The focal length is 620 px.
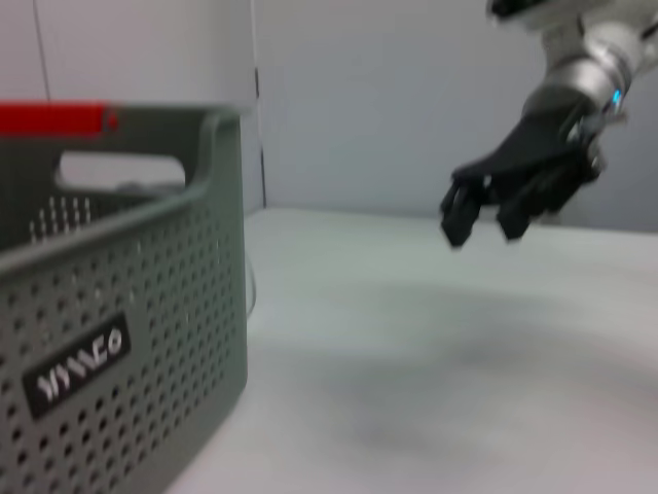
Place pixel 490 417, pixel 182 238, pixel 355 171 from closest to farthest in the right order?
pixel 182 238
pixel 490 417
pixel 355 171

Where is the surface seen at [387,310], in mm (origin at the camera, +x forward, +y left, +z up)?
(554, -58, -53)

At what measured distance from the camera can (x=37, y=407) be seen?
0.239 meters

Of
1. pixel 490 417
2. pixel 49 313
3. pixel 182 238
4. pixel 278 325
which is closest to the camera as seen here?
pixel 49 313

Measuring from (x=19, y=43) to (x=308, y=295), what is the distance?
1.074 ft

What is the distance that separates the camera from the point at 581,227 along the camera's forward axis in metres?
0.840

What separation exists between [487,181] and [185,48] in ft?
1.506

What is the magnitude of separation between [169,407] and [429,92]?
61.6 cm

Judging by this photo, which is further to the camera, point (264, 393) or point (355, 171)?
point (355, 171)

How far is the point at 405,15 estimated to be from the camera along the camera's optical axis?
2.623 ft

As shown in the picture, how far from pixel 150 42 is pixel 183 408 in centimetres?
46.9

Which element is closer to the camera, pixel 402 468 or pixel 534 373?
pixel 402 468

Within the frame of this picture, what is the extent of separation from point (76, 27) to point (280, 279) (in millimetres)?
302

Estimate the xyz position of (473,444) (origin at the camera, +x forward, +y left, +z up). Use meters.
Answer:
(0.366, -0.088, -0.112)

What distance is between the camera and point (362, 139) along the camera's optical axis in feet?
2.850

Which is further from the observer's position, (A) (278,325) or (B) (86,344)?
(A) (278,325)

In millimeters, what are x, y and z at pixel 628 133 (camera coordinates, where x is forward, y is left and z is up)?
(787, -381, 146)

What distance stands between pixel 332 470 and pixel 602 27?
1.066 feet

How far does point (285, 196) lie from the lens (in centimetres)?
93.6

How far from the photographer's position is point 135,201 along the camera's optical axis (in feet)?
1.478

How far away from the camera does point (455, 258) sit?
682 mm

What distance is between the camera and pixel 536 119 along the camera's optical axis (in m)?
0.406

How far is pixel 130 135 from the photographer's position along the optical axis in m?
0.437
